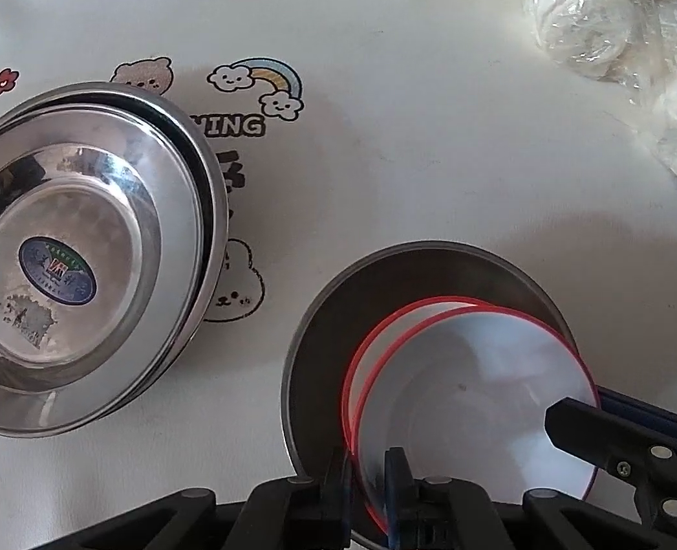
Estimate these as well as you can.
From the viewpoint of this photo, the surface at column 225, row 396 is 20.6 cm away.
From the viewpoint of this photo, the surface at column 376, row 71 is 26.5 cm away.
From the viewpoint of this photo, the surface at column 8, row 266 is 19.7 cm away.
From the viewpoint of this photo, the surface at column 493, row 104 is 27.2 cm away.
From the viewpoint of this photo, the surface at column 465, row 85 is 27.2 cm away.
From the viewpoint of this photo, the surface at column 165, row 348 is 17.8 cm away.
